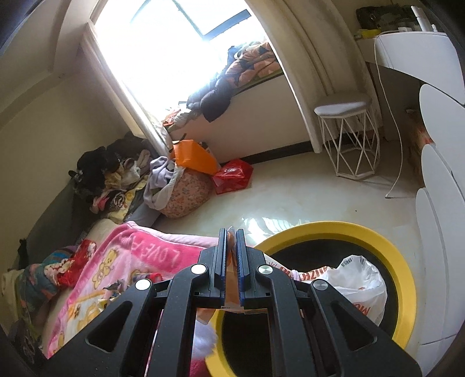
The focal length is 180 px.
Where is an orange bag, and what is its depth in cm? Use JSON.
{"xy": [193, 158], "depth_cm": 149.9}
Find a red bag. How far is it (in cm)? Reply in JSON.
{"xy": [232, 175], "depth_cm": 148.6}
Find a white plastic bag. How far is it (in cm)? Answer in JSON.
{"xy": [359, 276], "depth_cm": 9.4}
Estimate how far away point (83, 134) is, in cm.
182.6
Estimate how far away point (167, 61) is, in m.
1.842
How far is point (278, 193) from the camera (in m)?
1.187
